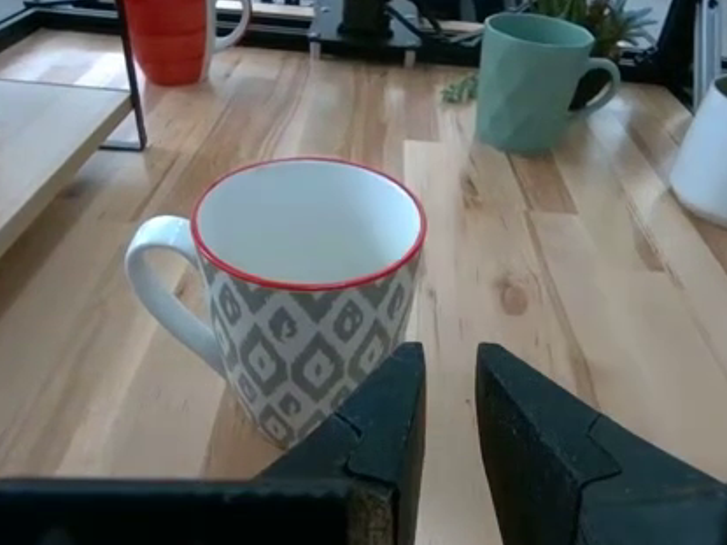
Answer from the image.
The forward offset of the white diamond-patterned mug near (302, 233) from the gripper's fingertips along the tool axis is 0.135 m.
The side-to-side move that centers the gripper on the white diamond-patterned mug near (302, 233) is 0.054 m to the left.
